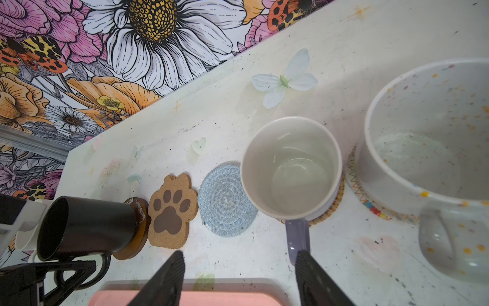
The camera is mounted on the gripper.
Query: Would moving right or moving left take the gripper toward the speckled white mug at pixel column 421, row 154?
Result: Right
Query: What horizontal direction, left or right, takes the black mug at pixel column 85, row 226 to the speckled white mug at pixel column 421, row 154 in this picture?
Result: Right
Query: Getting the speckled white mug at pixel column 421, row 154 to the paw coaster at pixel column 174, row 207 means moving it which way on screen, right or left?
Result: Left
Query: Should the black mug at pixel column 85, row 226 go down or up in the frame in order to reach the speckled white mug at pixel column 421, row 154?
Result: Up
